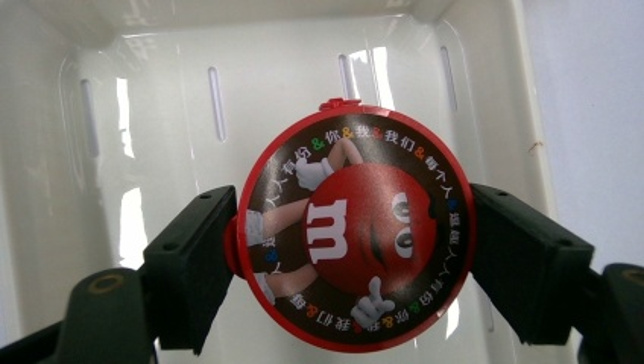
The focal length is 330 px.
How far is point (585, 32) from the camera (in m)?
0.191
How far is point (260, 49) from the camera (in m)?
0.161
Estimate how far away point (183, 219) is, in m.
0.078
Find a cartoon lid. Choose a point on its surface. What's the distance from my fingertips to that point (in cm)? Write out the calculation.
Where the fingertips would meet: pixel (347, 201), depth ~ 11.2 cm
Cartoon lid: pixel (357, 228), depth ~ 8.1 cm
Ahead = object depth - fingertip depth = 8.1 - 11.2 = -3.1 cm
Right of the fingertips ~ 0.0 cm
Down from the fingertips ~ 0.5 cm
Total distance = sqrt(ahead**2 + right**2 + down**2) = sqrt((-3.1)**2 + 0.0**2 + 0.5**2) = 3.1 cm
